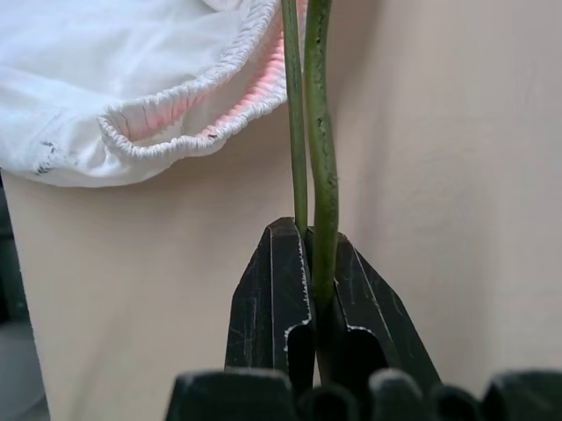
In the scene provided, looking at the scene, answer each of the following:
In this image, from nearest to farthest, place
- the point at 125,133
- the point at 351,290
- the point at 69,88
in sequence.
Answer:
the point at 351,290 < the point at 125,133 < the point at 69,88

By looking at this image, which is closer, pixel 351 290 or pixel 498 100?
pixel 351 290

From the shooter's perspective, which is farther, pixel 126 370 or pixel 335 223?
pixel 126 370

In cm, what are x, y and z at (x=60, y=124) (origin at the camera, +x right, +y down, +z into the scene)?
(-9.2, -3.7, 14.6)

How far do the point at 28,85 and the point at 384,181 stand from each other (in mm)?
169

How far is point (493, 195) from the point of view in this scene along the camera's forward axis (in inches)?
5.92

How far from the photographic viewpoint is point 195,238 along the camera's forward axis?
0.482ft

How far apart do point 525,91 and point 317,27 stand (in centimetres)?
13.0

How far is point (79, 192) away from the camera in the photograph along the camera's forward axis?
158mm

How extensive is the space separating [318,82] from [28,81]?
164 millimetres

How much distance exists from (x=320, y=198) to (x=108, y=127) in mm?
81

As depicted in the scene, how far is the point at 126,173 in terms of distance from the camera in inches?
5.02

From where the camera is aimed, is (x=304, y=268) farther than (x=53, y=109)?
No

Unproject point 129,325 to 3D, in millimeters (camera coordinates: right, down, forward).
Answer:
(-63, 50, 148)

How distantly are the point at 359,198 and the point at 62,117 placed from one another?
0.132 metres

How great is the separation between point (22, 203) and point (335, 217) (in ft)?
0.510

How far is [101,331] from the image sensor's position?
0.149m

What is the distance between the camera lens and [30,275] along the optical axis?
0.153m

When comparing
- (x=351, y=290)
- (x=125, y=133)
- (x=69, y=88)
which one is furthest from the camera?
(x=69, y=88)

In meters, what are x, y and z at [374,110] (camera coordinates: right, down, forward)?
(0.042, -0.043, 0.150)

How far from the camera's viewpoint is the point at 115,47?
0.164 m

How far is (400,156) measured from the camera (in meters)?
0.147

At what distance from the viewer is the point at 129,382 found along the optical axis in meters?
0.144
